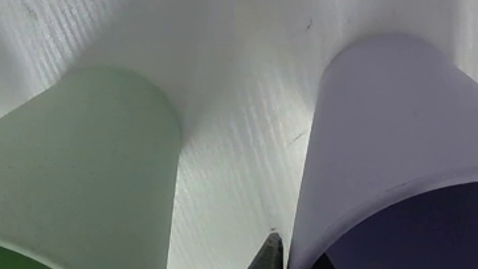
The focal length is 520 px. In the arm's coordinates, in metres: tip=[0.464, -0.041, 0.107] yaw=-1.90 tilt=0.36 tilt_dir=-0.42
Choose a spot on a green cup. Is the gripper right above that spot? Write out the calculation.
Green cup: at (29, 233)
Going straight down, the gripper lands at: (284, 114)
Gap right in the image: about -0.057 m
Gap up in the image: about 0.025 m (measured parallel to the ground, though from here the point appears below the landing spot)
Image right, in the arm's axes = (cos(yaw), sin(yaw)) = (cos(-1.90), sin(-1.90)) = (-0.323, -0.946)
Image up, in the arm's axes = (-sin(yaw), cos(yaw)) = (0.946, -0.323)
Move = gap right * image right + gap up * image up = -0.057 * (-0.323, -0.946) + 0.025 * (0.946, -0.323) = (0.042, 0.046) m
Goal = tip + move = (0.464, -0.041) + (0.042, 0.046) = (0.506, 0.005) m
Distance to move = sqrt(0.042^2 + 0.046^2) = 0.062 m
Lined up (within 0.02 m)? 0.062 >= 0.02, so no
